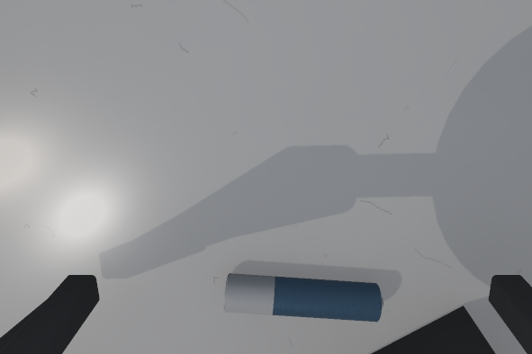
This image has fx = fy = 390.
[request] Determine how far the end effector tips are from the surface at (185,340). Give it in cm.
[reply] roughly 4.2 cm
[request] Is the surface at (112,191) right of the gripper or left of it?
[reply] left
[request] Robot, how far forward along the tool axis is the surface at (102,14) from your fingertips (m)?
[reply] roughly 0.008 m
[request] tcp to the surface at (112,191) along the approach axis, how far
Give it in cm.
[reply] roughly 0.8 cm
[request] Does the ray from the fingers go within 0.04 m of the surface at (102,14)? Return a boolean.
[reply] false
